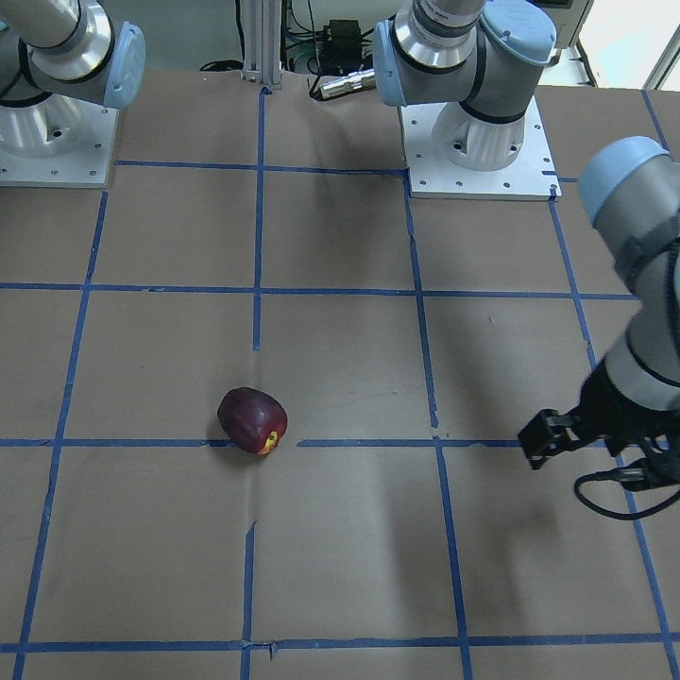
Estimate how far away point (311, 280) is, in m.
0.984
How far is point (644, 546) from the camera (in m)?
0.805
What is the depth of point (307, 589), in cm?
76.5
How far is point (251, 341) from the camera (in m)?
0.931
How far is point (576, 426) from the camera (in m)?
0.618
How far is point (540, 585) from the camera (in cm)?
77.9
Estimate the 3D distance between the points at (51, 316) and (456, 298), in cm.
58.9
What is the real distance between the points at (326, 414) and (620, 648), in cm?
43.6
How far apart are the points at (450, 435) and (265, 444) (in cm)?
24.6
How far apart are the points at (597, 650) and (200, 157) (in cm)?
90.3
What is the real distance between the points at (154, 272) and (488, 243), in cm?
52.0
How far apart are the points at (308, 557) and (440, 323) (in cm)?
38.5
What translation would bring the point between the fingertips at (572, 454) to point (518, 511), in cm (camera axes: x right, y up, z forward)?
-2.2, -9.0, 11.6
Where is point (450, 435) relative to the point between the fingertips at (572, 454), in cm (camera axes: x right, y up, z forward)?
-9.8, -0.2, 16.0
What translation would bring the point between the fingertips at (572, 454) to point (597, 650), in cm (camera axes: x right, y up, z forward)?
4.3, -22.9, 3.9
